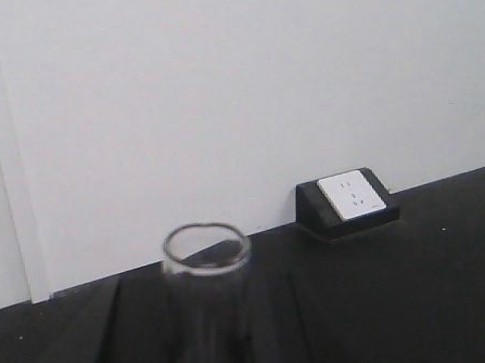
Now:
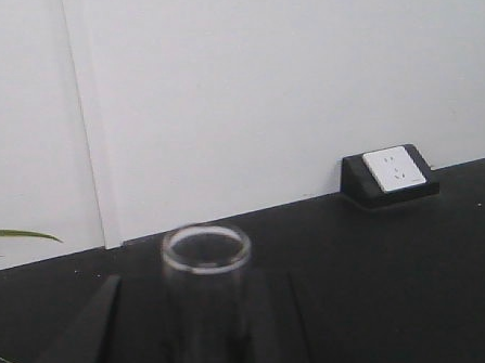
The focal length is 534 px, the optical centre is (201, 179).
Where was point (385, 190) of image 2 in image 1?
[344, 218]
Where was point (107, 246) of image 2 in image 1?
[34, 300]
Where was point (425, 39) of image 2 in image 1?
[375, 56]
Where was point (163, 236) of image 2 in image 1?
[103, 282]
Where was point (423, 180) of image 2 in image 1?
[382, 205]
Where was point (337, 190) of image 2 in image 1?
[293, 220]
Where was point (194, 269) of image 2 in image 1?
moved
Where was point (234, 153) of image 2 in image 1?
[178, 184]
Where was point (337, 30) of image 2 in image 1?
[283, 47]
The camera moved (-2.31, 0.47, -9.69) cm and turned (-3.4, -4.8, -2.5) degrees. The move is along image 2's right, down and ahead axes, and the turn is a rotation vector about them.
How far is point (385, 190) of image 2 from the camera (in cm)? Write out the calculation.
Match in image 1: (344, 218)
Lens distortion: small
Corrected for the turn = (344, 218) rotated by (3.4, 4.8, 2.5) degrees = (391, 194)
Disparity in x = 391 - 385 = 6 px, too small to triangulate
Estimated depth ≈ 92.0 cm
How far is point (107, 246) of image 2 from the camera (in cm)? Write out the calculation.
Match in image 1: (34, 300)
Lens distortion: small
Corrected for the turn = (34, 300) rotated by (3.4, 4.8, 2.5) degrees = (79, 259)
Disparity in x = 79 - 107 = -28 px
Pixels from centre = 79 - 201 = -122 px
Depth = (focal length · move right - pixels from centre · move ahead) / disparity = (534 · (-2.31) - (-122) · (-9.69)) / (-28) = (-1233.54 - 1182.18) / (-28) = -2415.72 / (-28) = 86.3 cm
